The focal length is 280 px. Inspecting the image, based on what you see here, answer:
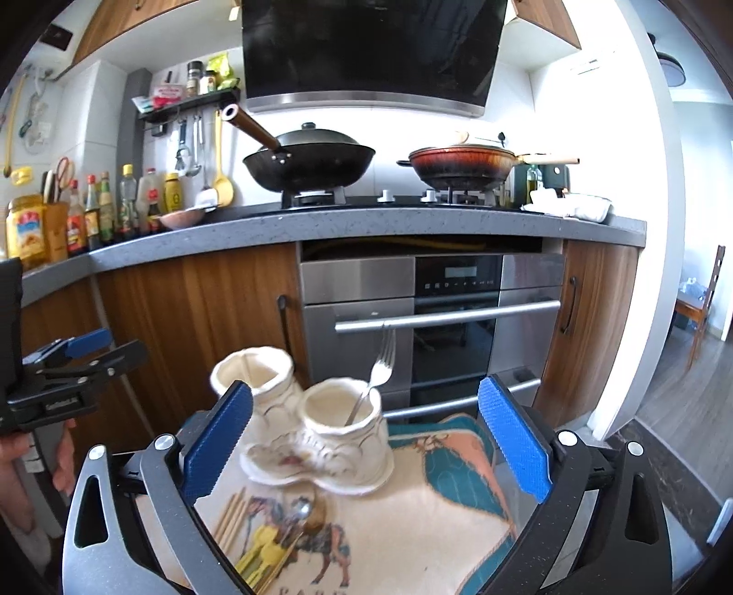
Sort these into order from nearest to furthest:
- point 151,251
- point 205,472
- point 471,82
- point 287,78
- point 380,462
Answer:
point 205,472, point 380,462, point 151,251, point 287,78, point 471,82

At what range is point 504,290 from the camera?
1.776 ft

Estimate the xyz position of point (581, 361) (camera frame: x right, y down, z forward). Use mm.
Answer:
(661, 182, 673)

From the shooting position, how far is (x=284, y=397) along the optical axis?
0.244 metres

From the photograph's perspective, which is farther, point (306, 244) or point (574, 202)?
point (574, 202)

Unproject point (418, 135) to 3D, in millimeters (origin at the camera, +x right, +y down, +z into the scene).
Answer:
(197, -635, 924)

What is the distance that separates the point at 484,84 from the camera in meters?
0.762

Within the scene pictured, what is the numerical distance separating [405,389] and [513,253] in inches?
14.52

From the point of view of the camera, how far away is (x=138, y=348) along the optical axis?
15.5 cm

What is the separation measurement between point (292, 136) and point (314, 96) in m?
0.402

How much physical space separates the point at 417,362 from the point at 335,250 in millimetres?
276

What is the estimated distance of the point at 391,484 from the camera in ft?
0.908

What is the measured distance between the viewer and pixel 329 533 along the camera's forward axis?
0.216 m

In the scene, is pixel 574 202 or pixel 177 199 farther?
pixel 177 199

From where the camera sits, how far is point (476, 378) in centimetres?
60.7

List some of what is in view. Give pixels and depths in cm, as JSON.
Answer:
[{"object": "shorter holder", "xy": [344, 435], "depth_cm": 22.5}, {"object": "spoon", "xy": [298, 515], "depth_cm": 23.6}, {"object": "patterned mat", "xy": [412, 516], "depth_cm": 23.3}, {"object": "fork", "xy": [375, 378], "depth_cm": 25.9}]

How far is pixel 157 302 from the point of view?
43.5cm

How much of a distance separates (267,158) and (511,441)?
66.5 cm
